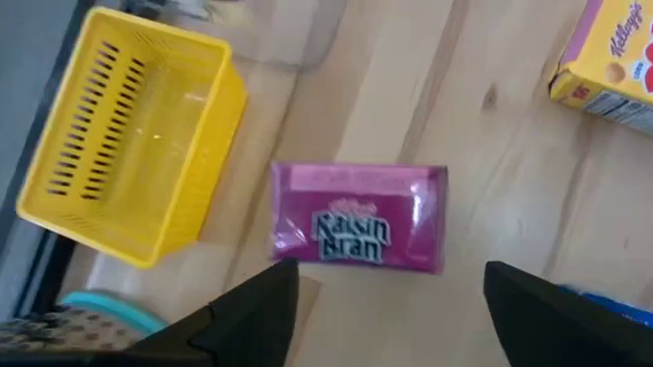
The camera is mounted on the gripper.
<question>hmm, the yellow bin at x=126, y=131... left of my hand or right? Answer in a sentence.</question>
<answer>In the photo, the yellow bin is found to the left of the gripper.</answer>
<question>From the wrist camera view, how far is the pink Raisin Bran mini box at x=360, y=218 from the fingertips? In centimetres, please. Answer in a sentence.</question>
<answer>Measured at the fingertips, my distance to the pink Raisin Bran mini box is 3.7 centimeters.</answer>
<question>What is the up/down distance the TCP must travel in the tool frame to align with the yellow bin? In centimetres, please. Answer in a sentence.</question>
<answer>Seen from the wrist camera, the yellow bin sits off the gripper axis vertically, at 1.4 centimeters up.</answer>
<question>what is distance of the yellow bin to the camera
In centimetres, please. Tell me briefly.</question>
<answer>The yellow bin is at a depth of 29.5 centimeters.</answer>
